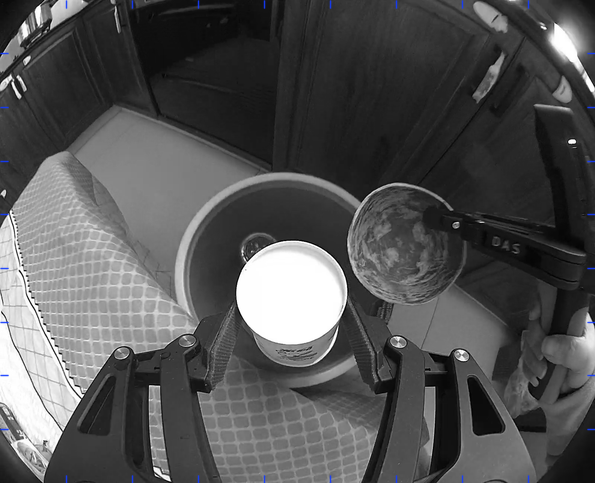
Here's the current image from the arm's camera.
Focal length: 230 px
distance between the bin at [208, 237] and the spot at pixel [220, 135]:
58 cm.
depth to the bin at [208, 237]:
25 cm.
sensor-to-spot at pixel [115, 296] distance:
14 cm.
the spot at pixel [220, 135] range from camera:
69 cm.
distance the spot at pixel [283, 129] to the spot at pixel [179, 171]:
48 cm.
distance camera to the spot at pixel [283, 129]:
51 cm.
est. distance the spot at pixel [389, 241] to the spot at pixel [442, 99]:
29 cm.
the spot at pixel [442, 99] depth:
26 cm.
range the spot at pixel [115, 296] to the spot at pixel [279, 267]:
14 cm.
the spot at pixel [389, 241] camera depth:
19 cm.
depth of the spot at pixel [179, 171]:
77 cm.
